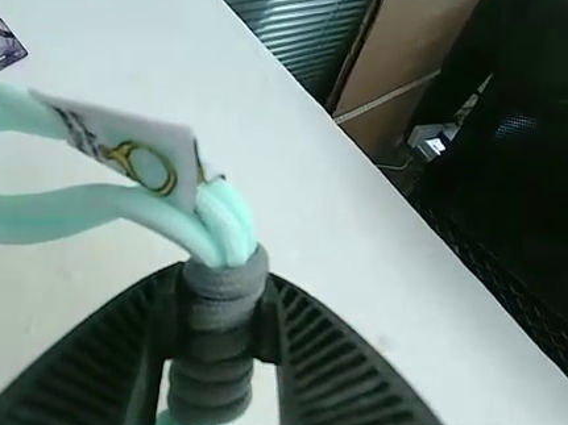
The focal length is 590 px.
camera-nearest of point x=481, y=361 and the black chair at x=562, y=174 = Point x=481, y=361
point-to-point distance the black chair at x=562, y=174–point x=486, y=258 = 15.0 cm
estimated 3D distance, point x=70, y=157 to point x=481, y=361 = 33.9 cm
viewer distance to point x=357, y=273 = 46.1 cm
